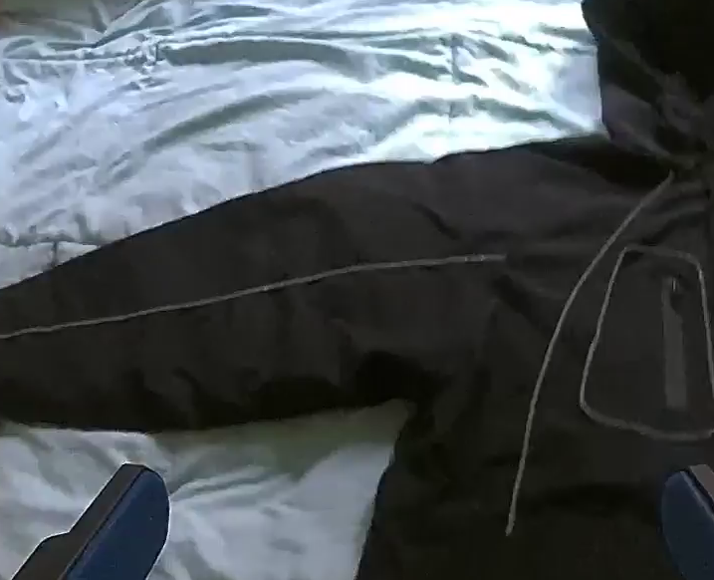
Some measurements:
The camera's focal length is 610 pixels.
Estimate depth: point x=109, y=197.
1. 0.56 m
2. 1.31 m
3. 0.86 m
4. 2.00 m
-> 1. 0.56 m
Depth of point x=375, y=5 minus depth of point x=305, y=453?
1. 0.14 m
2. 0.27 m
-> 2. 0.27 m
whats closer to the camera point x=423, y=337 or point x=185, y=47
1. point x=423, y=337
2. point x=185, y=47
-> 1. point x=423, y=337
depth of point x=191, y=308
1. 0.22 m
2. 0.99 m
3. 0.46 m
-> 3. 0.46 m
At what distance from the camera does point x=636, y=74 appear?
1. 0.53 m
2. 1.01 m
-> 1. 0.53 m
